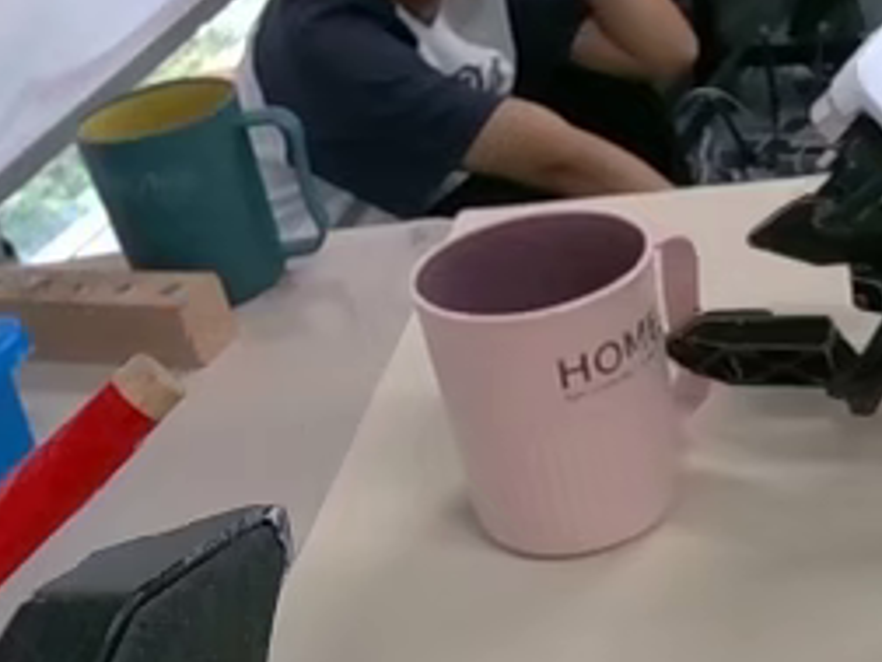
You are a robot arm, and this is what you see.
* **the dark teal mug at pixel <166, 148> physical width:** 10.4 cm
